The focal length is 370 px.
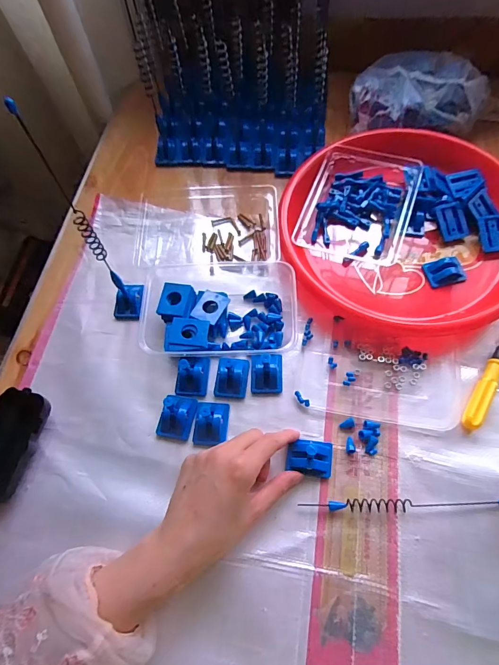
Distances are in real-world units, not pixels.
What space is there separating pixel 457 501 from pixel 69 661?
0.336 meters

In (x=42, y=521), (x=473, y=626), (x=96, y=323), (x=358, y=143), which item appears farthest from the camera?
(x=358, y=143)

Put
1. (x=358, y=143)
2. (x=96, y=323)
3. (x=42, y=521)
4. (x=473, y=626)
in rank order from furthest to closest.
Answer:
(x=358, y=143) → (x=96, y=323) → (x=42, y=521) → (x=473, y=626)

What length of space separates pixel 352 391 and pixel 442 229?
0.800 ft

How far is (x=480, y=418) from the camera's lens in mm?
340

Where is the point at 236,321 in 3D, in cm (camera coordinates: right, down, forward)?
(-1.3, -1.1, 42.6)

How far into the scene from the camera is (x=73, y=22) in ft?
1.812

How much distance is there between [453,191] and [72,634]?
0.596 metres

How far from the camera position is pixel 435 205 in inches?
18.61

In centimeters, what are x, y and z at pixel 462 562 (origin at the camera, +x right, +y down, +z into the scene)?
(19.3, 20.8, 30.0)

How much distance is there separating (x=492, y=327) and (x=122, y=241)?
468mm

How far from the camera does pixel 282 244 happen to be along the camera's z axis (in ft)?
1.451

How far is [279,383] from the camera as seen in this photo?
38.6cm

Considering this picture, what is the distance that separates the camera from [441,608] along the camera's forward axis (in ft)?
0.928

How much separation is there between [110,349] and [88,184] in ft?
0.896

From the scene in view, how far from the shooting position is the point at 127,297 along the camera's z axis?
1.451 feet

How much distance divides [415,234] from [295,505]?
35.2 centimetres

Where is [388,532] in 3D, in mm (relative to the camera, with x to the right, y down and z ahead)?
(128, 184, 312)

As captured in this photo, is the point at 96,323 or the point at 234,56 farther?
the point at 234,56

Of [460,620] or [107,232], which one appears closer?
[460,620]

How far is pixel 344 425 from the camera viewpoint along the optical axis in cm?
36.3

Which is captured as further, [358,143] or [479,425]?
[358,143]

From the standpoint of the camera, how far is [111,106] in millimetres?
641
